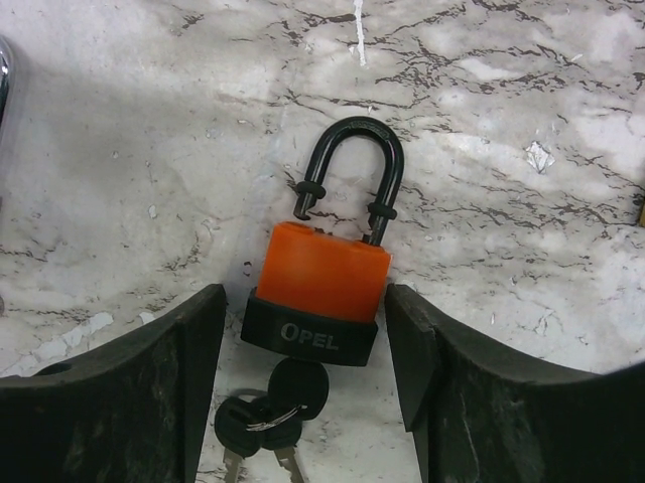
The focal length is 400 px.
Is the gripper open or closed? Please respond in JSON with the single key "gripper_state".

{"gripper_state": "open"}

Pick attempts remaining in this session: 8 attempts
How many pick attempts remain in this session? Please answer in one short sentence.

There are 8 attempts remaining in this session.

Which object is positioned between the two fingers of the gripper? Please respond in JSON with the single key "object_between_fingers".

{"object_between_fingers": "orange and black padlock"}

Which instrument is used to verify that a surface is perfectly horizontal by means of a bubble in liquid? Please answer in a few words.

A spirit level

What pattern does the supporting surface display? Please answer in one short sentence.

The surface displays a marbled pattern with dark veins on a pale background.

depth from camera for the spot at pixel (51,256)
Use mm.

Depth: 149 millimeters.

